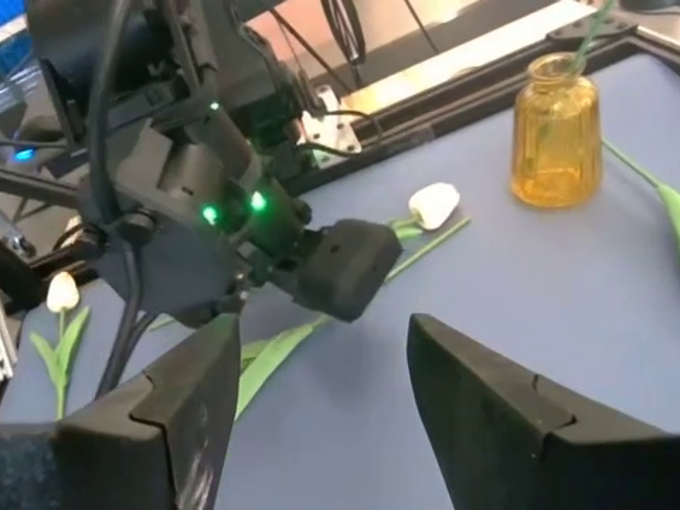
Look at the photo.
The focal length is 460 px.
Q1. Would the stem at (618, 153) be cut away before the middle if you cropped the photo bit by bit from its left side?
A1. no

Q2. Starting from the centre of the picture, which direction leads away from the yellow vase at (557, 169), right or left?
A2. left

